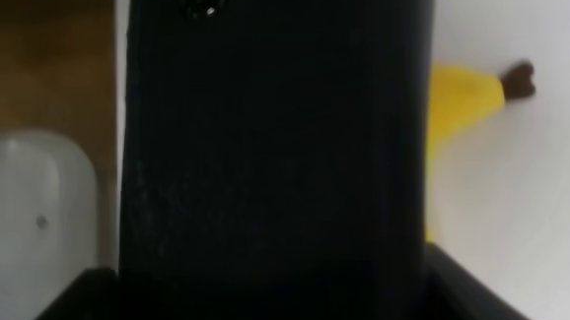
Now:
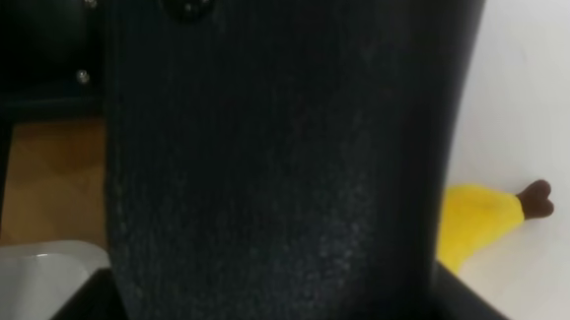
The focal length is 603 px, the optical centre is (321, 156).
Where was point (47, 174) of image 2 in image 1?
[7, 62]
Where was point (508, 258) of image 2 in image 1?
[487, 141]
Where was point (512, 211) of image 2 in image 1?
[493, 94]
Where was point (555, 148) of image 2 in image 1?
[540, 28]
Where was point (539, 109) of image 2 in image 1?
out of view
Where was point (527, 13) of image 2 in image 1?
out of view
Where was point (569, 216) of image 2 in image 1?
[551, 97]
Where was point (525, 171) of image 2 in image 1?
[508, 53]
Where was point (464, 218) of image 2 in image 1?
[445, 101]
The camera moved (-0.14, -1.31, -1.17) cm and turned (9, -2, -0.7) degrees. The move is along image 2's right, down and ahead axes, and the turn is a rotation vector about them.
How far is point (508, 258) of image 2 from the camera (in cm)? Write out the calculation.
Match in image 1: (487, 141)
Lens distortion: small
With the camera's turn undone = (487, 141) rotated by (-9, 2, 0.7) degrees = (511, 239)
Disparity in y = 239 − 258 = -19 px
Pixels from centre = 239 − 156 = 83 px
Depth = (focal length × move down − pixels from centre × move ahead) ÷ disparity = (603 × (-1.31) − 83 × (-1.17)) ÷ (-19) = (-789.93 − (-97.11)) ÷ (-19) = -692.82 ÷ (-19) = 36.5 cm
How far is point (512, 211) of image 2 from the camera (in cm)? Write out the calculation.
Match in image 1: (493, 94)
Lens distortion: small
With the camera's turn undone = (493, 94) rotated by (-9, 2, 0.7) degrees = (516, 191)
Disparity in y = 191 − 211 = -20 px
Pixels from centre = 191 − 156 = 35 px
Depth = (focal length × move down − pixels from centre × move ahead) ÷ disparity = (603 × (-1.31) − 35 × (-1.17)) ÷ (-20) = (-789.93 − (-40.95)) ÷ (-20) = -748.98 ÷ (-20) = 37.4 cm
